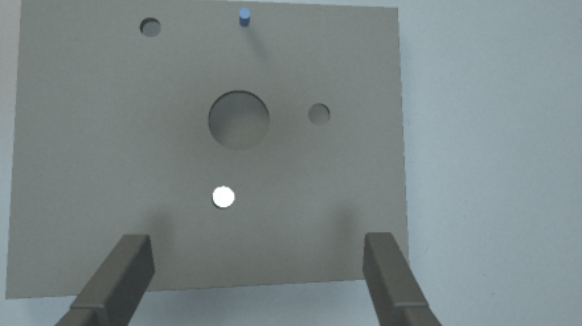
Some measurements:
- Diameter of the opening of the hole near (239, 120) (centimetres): 2.9
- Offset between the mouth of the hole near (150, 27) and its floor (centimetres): 0.5
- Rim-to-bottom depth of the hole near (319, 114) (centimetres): 0.3
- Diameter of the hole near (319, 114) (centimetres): 1.1
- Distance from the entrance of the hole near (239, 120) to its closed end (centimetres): 0.6
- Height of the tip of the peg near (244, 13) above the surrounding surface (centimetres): 1.0
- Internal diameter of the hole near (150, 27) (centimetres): 1.0
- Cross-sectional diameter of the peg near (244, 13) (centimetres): 0.5
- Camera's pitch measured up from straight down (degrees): 8
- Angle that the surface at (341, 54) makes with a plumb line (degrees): 90
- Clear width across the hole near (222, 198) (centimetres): 1.0
